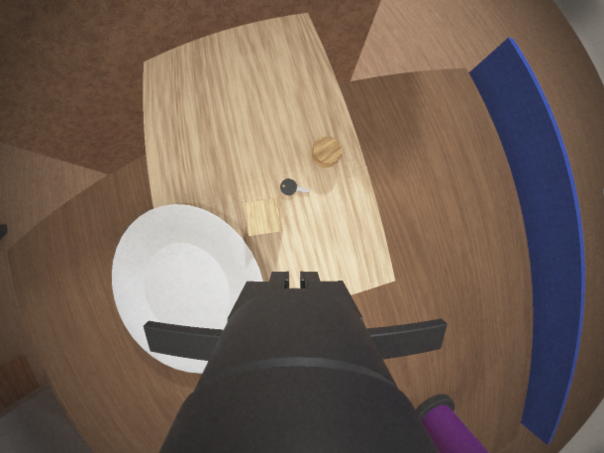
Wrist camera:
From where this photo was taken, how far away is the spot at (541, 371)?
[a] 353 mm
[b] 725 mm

a

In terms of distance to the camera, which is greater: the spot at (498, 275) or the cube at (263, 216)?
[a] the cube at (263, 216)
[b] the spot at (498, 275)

b

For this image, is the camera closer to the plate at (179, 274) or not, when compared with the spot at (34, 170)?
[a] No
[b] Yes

b

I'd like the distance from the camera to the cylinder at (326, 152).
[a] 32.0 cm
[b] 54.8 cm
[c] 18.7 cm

a

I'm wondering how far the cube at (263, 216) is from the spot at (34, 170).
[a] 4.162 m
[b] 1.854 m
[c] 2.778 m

b

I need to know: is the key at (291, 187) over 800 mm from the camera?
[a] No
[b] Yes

a

